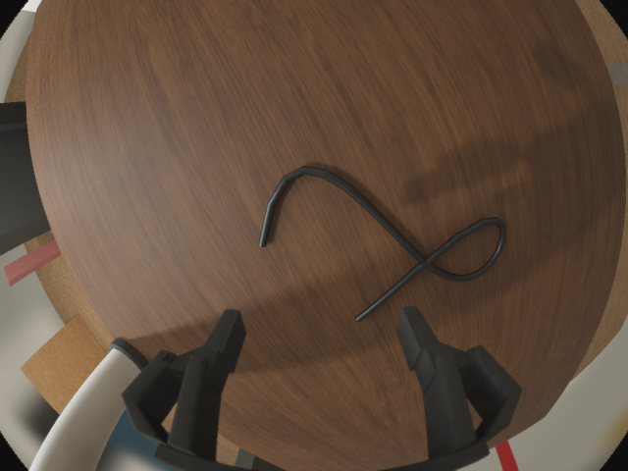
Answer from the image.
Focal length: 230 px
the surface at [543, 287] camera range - 16 cm
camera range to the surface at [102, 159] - 16 cm
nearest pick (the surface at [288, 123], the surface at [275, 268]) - The surface at [288, 123]
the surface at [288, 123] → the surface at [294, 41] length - 6 cm
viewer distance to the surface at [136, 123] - 14 cm
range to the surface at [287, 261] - 17 cm
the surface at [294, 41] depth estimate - 12 cm
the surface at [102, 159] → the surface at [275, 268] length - 22 cm
